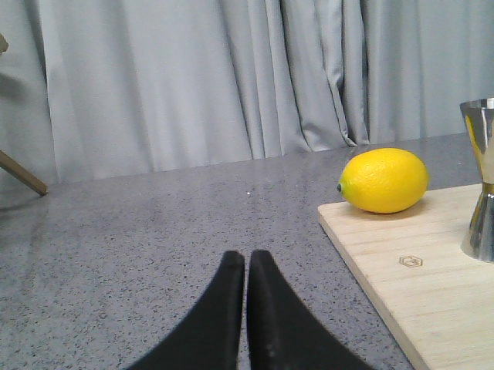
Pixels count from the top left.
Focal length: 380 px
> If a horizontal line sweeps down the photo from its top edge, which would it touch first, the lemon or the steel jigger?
the steel jigger
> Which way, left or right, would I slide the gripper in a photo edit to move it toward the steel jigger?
right
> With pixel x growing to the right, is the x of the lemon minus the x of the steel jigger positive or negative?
negative
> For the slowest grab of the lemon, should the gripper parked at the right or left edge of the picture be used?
left
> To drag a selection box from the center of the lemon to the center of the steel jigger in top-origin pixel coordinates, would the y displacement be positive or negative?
negative
